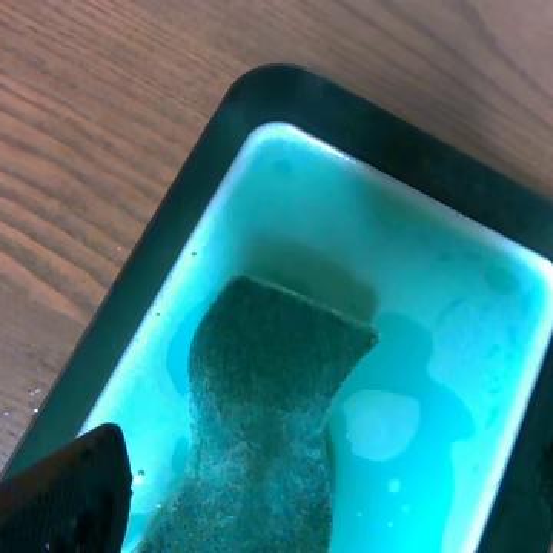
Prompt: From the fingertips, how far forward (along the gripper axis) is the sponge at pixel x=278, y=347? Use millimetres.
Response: approx. 85 mm

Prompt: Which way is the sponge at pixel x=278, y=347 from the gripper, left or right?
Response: left

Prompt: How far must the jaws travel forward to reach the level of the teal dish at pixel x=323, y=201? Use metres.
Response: approx. 0.151 m

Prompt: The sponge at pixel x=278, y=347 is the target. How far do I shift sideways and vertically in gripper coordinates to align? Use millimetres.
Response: left by 21 mm, then down by 33 mm

